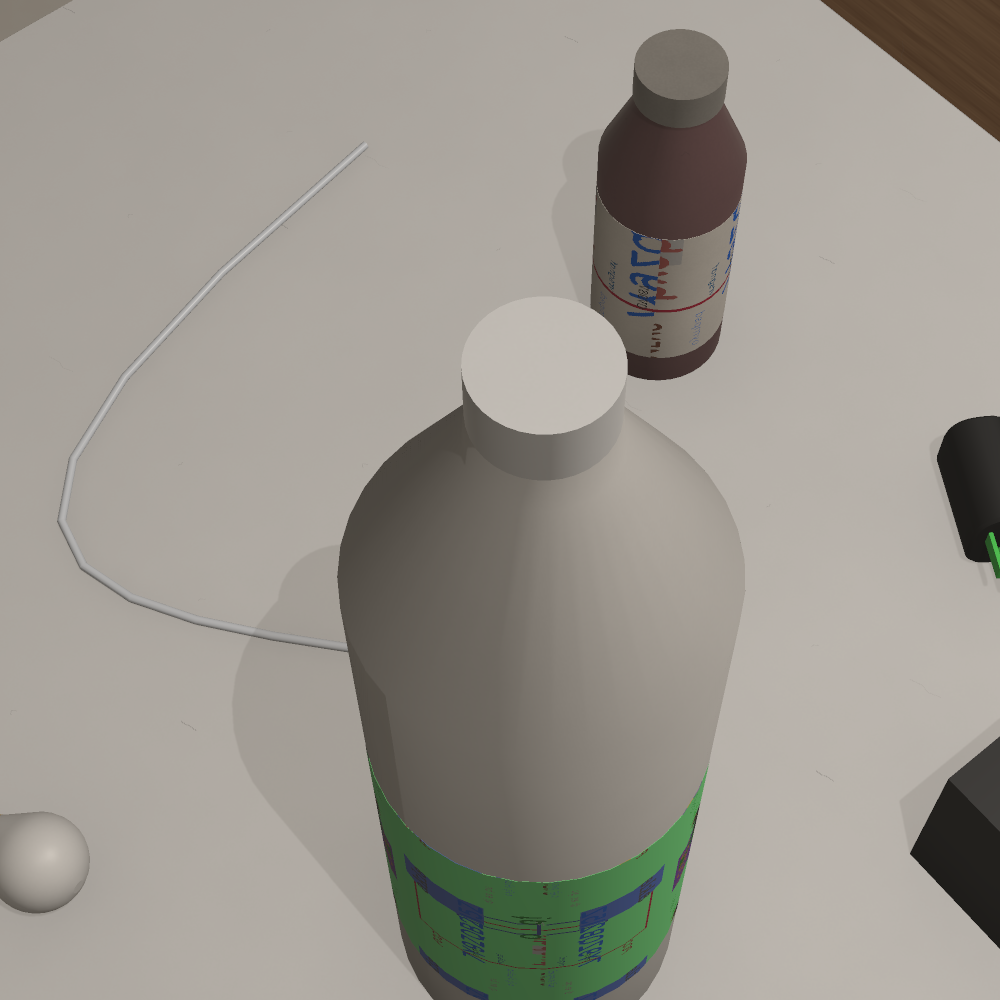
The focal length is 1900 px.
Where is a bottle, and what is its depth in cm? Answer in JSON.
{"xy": [668, 207], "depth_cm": 62.5}
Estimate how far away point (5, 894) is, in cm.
59.2
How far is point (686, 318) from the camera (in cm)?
68.0
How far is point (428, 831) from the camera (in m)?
0.450
